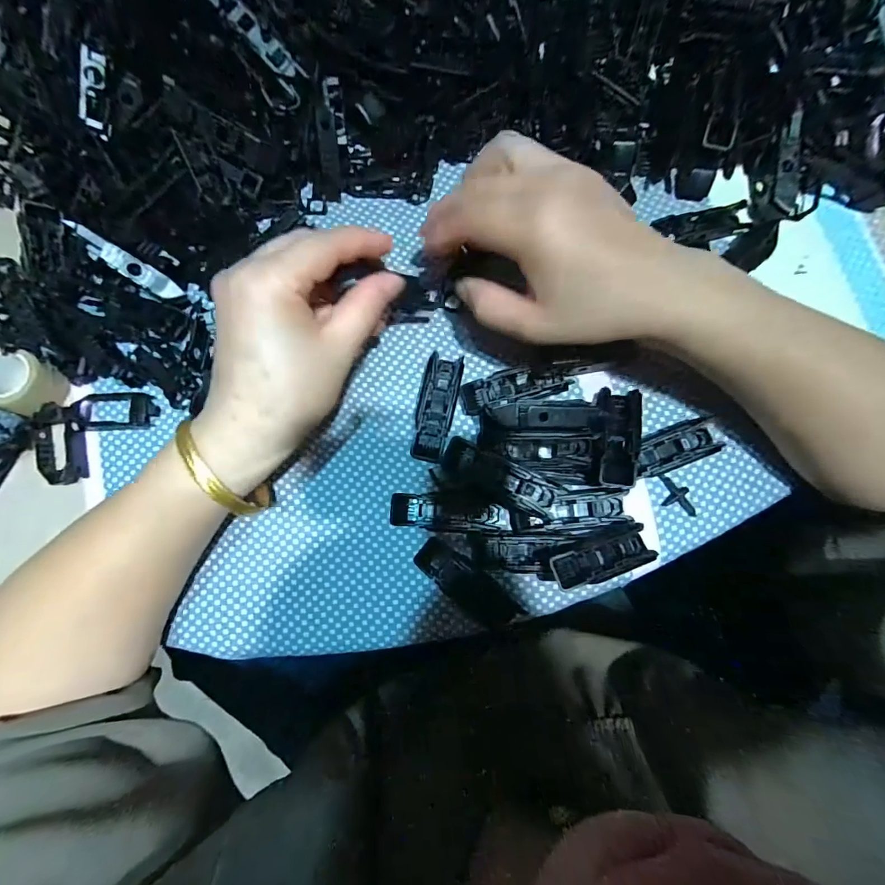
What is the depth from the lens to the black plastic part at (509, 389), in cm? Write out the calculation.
Opposite edges: (461, 406), (571, 378)
Real span across the line of sight ≈ 7.0 cm
Span in pixels = √((571 − 461)² + (406 − 378)²) = 114 px
Focal length ≈ 420 px
Depth = focal length × real span / span in pixels = 420 × 7.0 / 114 = 25.8 cm
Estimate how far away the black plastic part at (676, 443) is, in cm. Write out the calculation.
Opposite edges: (637, 477), (724, 442)
Real span across the line of sight ≈ 5.5 cm
Span in pixels = √((724 − 637)² + (477 − 442)²) = 94 px
Depth = focal length × real span / span in pixels = 420 × 5.5 / 94 = 24.6 cm
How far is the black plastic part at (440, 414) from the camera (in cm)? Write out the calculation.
Opposite edges: (446, 359), (424, 461)
Real span across the line of sight ≈ 6.3 cm
Span in pixels = √((446 − 424)² + (461 − 359)²) = 104 px
Depth = focal length × real span / span in pixels = 420 × 6.3 / 104 = 25.4 cm
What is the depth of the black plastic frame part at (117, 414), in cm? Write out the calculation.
Opposite edges: (63, 415), (160, 409)
Real span across the line of sight ≈ 6.1 cm
Span in pixels = √((160 − 63)² + (415 − 409)²) = 97 px
Depth = focal length × real span / span in pixels = 420 × 6.1 / 97 = 26.4 cm
